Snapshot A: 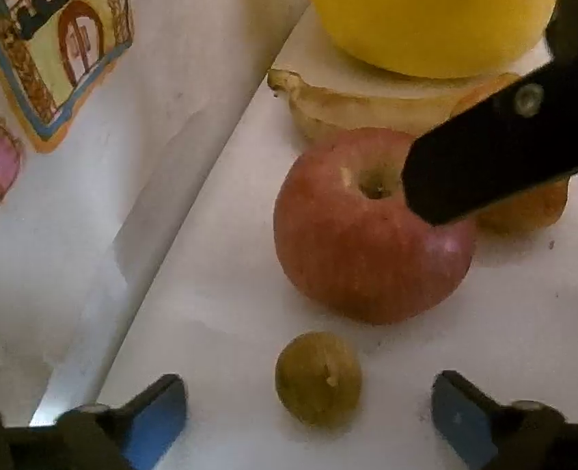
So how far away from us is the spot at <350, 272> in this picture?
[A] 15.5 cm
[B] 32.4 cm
A
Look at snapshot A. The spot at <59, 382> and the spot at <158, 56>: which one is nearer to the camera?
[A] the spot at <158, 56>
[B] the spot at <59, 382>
B
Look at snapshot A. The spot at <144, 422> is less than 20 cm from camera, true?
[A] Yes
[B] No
A
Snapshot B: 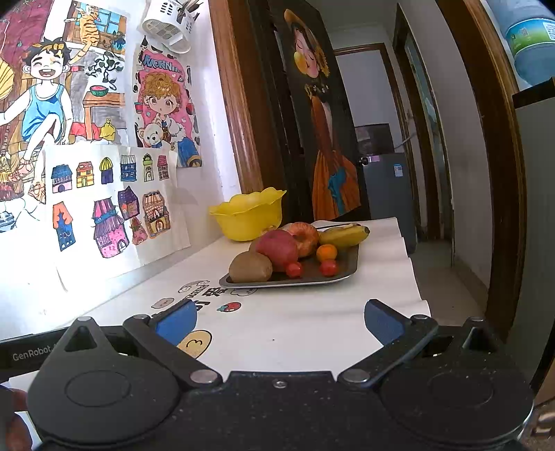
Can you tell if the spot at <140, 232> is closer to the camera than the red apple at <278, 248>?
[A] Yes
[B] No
B
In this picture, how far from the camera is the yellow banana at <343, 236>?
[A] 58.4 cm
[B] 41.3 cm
B
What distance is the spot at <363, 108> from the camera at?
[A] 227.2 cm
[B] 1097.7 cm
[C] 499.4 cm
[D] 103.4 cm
A
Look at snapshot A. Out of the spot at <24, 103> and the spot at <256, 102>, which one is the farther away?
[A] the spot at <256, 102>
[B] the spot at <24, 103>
A
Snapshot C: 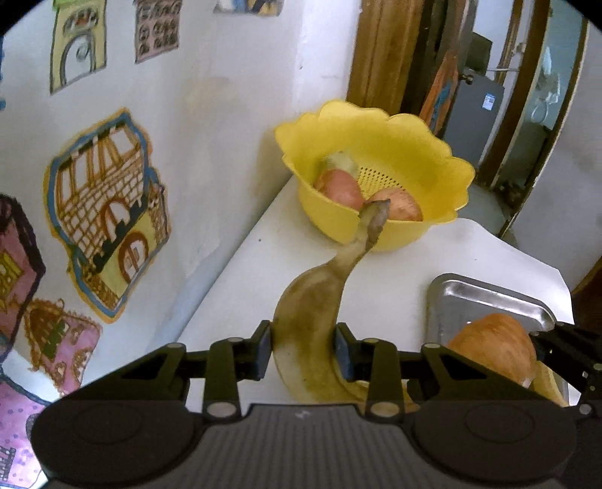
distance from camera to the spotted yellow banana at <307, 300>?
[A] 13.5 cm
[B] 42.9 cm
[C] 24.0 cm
A
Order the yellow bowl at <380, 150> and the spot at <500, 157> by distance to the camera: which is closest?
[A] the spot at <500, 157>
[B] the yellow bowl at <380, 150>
B
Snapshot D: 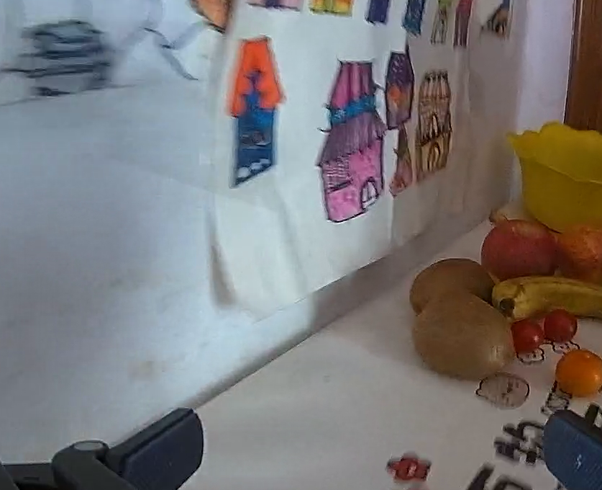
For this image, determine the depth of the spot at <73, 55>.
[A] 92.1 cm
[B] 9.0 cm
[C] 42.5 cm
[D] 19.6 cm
D
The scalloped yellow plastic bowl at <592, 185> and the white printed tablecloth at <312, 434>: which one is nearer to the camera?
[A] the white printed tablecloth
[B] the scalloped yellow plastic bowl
A
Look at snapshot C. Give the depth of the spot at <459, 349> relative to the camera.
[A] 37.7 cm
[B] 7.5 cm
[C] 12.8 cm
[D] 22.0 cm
C
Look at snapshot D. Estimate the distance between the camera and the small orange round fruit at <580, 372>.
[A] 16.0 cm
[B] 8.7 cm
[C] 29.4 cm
C
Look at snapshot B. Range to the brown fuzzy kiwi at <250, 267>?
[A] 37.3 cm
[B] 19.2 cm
A
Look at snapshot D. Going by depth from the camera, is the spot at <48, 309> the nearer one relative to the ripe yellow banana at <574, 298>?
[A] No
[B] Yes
B
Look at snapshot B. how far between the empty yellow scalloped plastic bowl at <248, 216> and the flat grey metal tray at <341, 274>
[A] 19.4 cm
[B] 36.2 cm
B
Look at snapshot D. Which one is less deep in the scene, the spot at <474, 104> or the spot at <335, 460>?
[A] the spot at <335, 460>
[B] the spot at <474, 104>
A
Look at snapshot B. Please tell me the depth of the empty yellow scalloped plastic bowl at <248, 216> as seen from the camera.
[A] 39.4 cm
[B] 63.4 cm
B
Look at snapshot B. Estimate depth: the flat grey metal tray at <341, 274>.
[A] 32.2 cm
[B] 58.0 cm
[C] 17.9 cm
A
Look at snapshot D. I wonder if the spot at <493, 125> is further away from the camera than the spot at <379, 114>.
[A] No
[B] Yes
B
